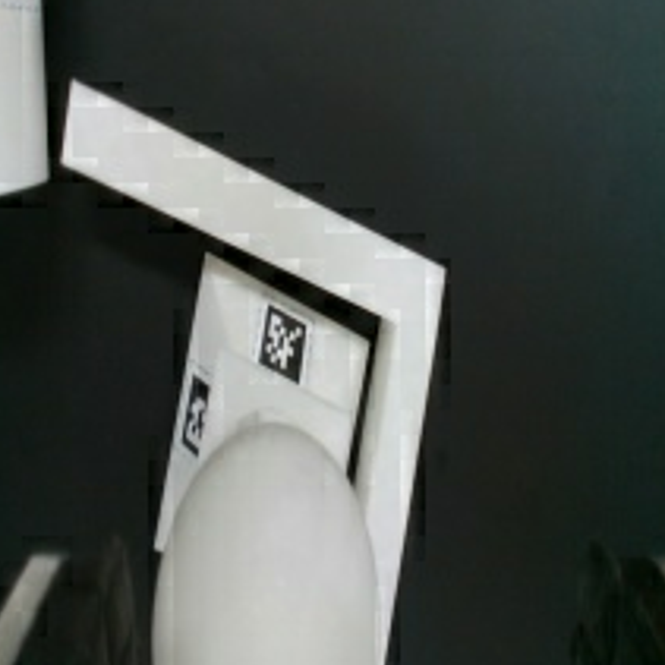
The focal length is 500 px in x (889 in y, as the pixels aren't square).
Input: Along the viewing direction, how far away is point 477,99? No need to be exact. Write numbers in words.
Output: twenty-seven centimetres
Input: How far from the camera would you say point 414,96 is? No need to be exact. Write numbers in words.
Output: twenty-seven centimetres
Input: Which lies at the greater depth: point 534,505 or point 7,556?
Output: point 534,505
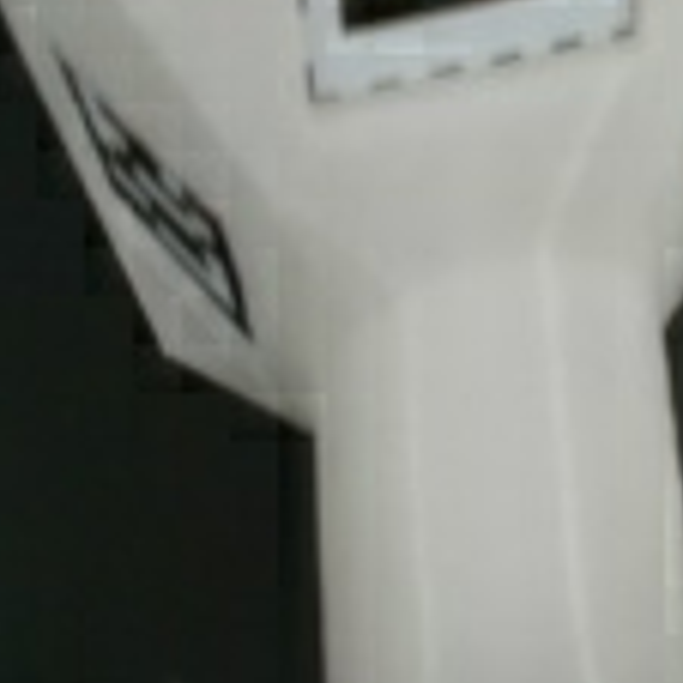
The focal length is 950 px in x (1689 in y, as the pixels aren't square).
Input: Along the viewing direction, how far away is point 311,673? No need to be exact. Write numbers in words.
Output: twenty centimetres
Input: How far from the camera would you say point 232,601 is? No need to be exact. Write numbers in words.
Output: twenty-one centimetres
